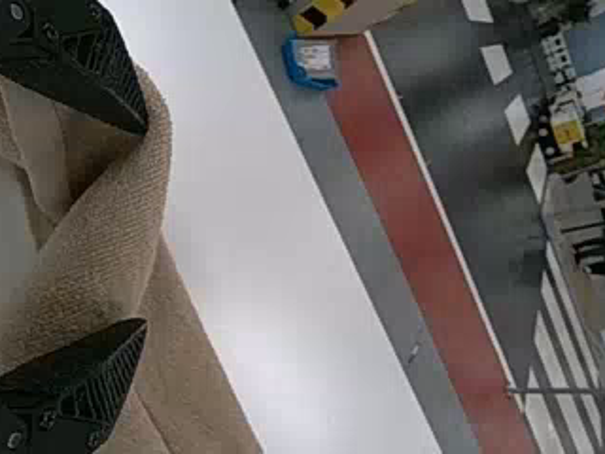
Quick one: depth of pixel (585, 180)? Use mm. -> Roughly 8180 mm from the viewpoint.
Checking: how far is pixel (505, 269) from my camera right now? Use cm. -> Estimated at 388.2 cm.
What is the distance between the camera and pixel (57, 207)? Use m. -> I'd say 0.254 m.
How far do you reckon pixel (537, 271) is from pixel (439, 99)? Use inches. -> Roughly 101.1 in in a straight line.
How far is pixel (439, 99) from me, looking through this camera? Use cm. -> Estimated at 362.5 cm.
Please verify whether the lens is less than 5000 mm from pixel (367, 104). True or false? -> True.
